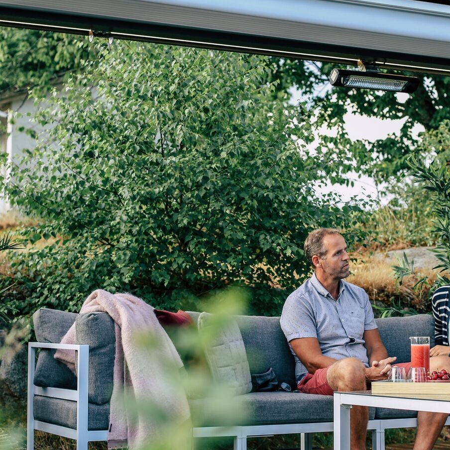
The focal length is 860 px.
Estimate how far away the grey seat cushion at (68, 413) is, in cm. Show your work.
Edge pixels: (33, 410), (108, 417)
Physical size ≈ 33.2 cm
Size in pixels = √((108 - 33)² + (417 - 410)²) = 75 px
Distance from the camera = focal length · physical size / size in pixels = 860 · 33.2 / 75 = 380.7 cm
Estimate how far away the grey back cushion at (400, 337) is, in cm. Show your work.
Edge pixels: (378, 332), (433, 332)
Physical size ≈ 30.4 cm
Size in pixels = 433 - 378 = 55 px
Distance from the camera = focal length · physical size / size in pixels = 860 · 30.4 / 55 = 475.3 cm
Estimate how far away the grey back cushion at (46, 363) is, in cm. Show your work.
Edge pixels: (54, 310), (55, 387)
Physical size ≈ 36.9 cm
Size in pixels = √((55 - 54)² + (387 - 310)²) = 77 px
Distance from the camera = focal length · physical size / size in pixels = 860 · 36.9 / 77 = 412.1 cm
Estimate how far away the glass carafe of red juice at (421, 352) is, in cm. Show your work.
Edge pixels: (426, 336), (426, 371)
Physical size ≈ 14.1 cm
Size in pixels = 371 - 336 = 35 px
Distance from the camera = focal length · physical size / size in pixels = 860 · 14.1 / 35 = 346.5 cm
